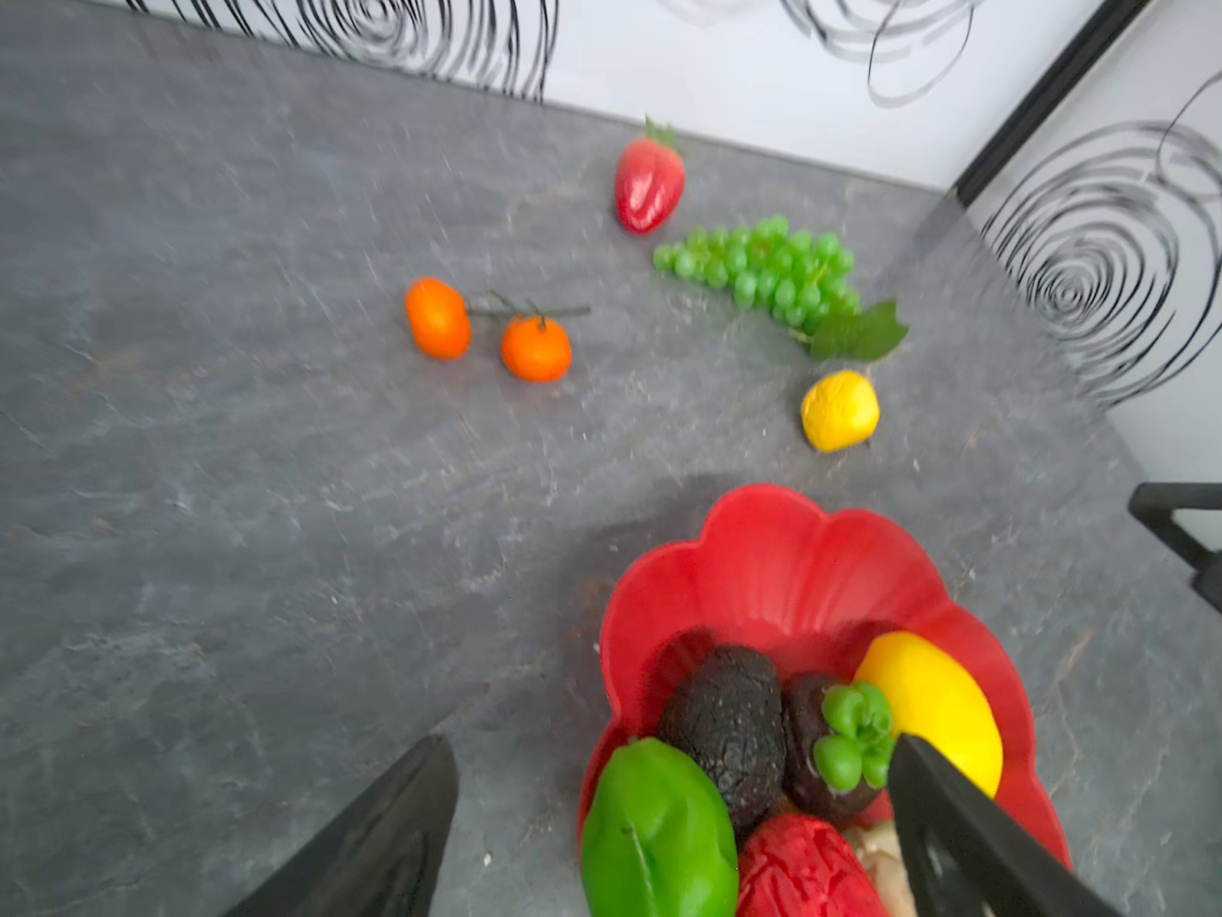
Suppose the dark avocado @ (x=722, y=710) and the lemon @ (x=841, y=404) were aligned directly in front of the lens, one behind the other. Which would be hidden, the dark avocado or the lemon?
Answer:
the lemon
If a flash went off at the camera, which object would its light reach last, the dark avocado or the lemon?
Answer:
the lemon
